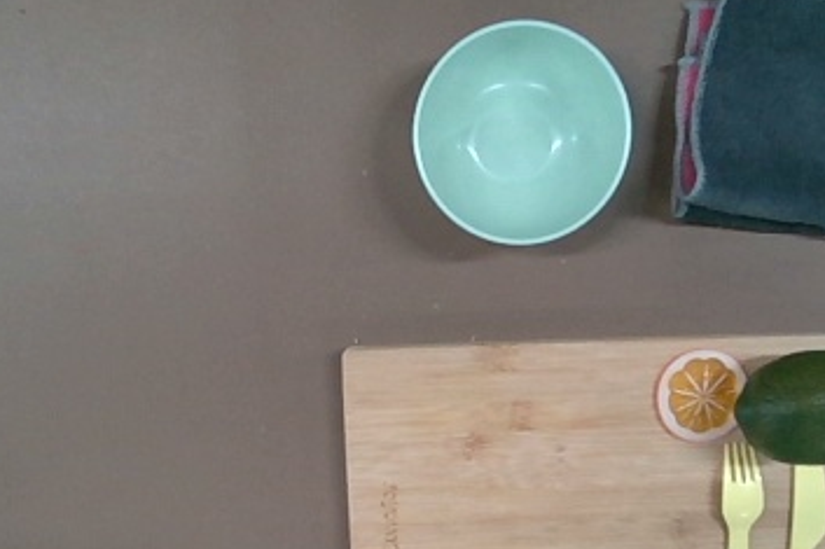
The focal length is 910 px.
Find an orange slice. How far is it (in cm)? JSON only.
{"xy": [704, 381], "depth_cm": 55.6}
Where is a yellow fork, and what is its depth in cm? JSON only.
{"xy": [739, 463], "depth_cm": 56.3}
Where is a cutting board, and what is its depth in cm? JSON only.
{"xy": [536, 536], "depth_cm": 58.1}
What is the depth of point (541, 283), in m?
0.566
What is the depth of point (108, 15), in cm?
54.2
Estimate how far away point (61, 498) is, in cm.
59.5
